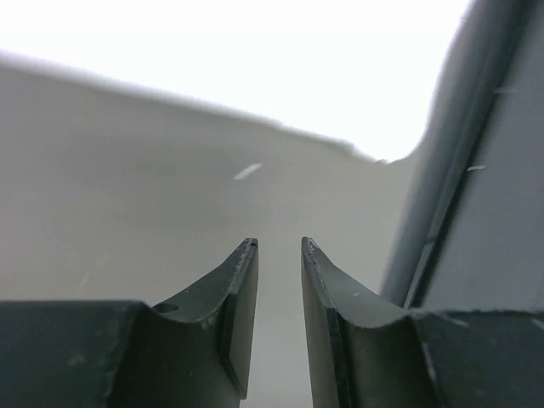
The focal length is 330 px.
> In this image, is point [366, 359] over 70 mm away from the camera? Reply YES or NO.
NO
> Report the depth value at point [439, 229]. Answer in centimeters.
25.2 cm
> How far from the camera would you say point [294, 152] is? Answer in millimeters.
213 mm
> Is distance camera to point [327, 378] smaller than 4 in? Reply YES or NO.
YES
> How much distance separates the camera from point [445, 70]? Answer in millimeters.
205 mm
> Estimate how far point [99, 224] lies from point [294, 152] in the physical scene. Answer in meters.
0.135 m
